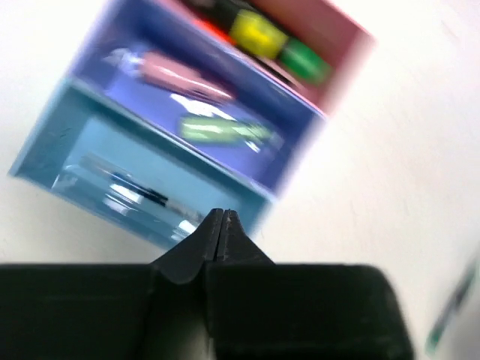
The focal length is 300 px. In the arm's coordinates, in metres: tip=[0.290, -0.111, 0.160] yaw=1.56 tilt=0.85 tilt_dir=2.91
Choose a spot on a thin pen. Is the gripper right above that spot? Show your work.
Thin pen: pixel (153, 196)
Going straight down, the gripper lands at: (193, 191)
Offset right in the image ≈ -0.038 m
Offset up in the image ≈ -0.003 m
Image right, in the arm's axes = (cos(yaw), sin(yaw)) = (cos(1.56), sin(1.56)) = (0.011, 1.000)
Image up, in the arm's axes = (-sin(yaw), cos(yaw)) = (-1.000, 0.011)
Move = offset right * image right + offset up * image up = -0.038 * (0.011, 1.000) + (-0.003) * (-1.000, 0.011) = (0.003, -0.038) m
Goal = tip + move = (0.290, -0.111) + (0.003, -0.038) = (0.293, -0.149) m
Length of the move = sqrt(0.003^2 + (-0.038)^2) = 0.038 m
Lined up (within 0.02 m)? 0.038 >= 0.02, so no
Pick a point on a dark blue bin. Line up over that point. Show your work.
Dark blue bin: pixel (142, 82)
Going straight down, the gripper lands at: (193, 191)
Offset right in the image ≈ -0.046 m
Offset up in the image ≈ 0.102 m
Image right, in the arm's axes = (cos(yaw), sin(yaw)) = (cos(1.56), sin(1.56)) = (0.011, 1.000)
Image up, in the arm's axes = (-sin(yaw), cos(yaw)) = (-1.000, 0.011)
Move = offset right * image right + offset up * image up = -0.046 * (0.011, 1.000) + 0.102 * (-1.000, 0.011) = (-0.103, -0.045) m
Goal = tip + move = (0.290, -0.111) + (-0.103, -0.045) = (0.187, -0.156) m
Length of the move = sqrt((-0.103)^2 + (-0.045)^2) = 0.112 m
Lined up to begin with (within 0.02 m)? 0.112 >= 0.02, so no
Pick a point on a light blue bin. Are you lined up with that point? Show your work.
Light blue bin: pixel (71, 139)
Going straight down, the gripper lands at: (193, 191)
Offset right in the image ≈ -0.105 m
Offset up in the image ≈ 0.048 m
Image right, in the arm's axes = (cos(yaw), sin(yaw)) = (cos(1.56), sin(1.56)) = (0.011, 1.000)
Image up, in the arm's axes = (-sin(yaw), cos(yaw)) = (-1.000, 0.011)
Move = offset right * image right + offset up * image up = -0.105 * (0.011, 1.000) + 0.048 * (-1.000, 0.011) = (-0.049, -0.104) m
Goal = tip + move = (0.290, -0.111) + (-0.049, -0.104) = (0.241, -0.215) m
Length of the move = sqrt((-0.049)^2 + (-0.104)^2) = 0.115 m
Lined up (within 0.02 m)? 0.115 >= 0.02, so no
